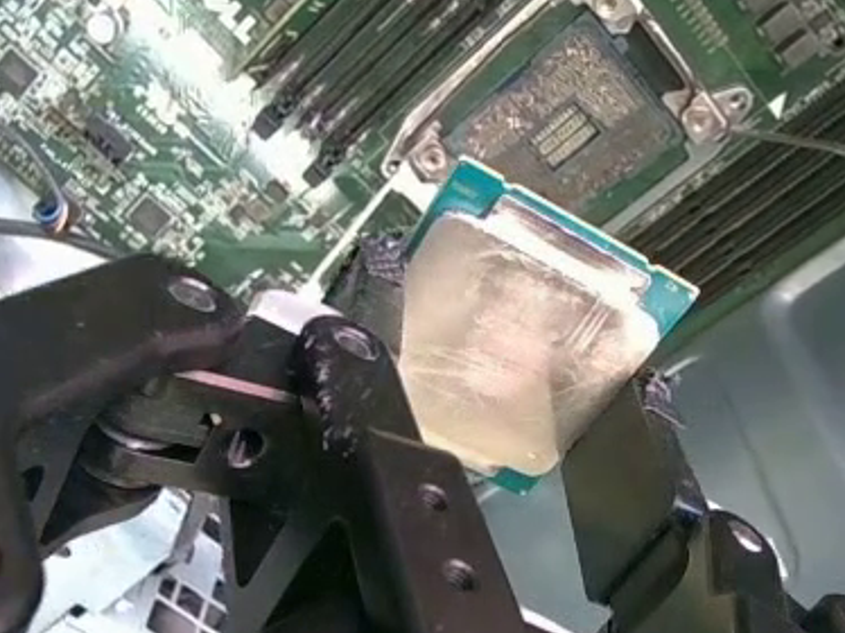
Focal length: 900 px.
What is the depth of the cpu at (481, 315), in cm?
15.2
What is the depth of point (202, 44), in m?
0.271
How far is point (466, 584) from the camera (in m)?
0.080
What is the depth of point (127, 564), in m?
0.285
